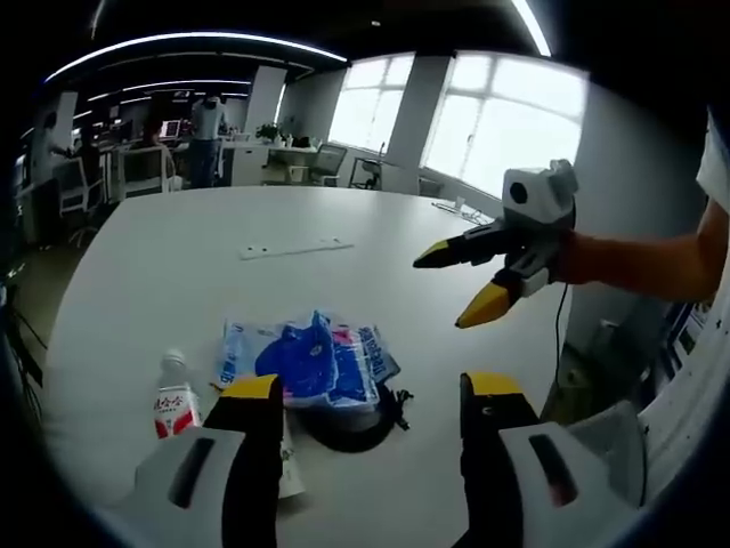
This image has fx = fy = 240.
true distance point (261, 273) to the white table at (171, 274) (inches) = 7.6
the white table at (171, 274) observed depth (inches) = 13.5
est. distance point (407, 408) to the white power strip at (294, 248) (inches) = 16.7
point (520, 376) distance from viewpoint (inches) = 13.9
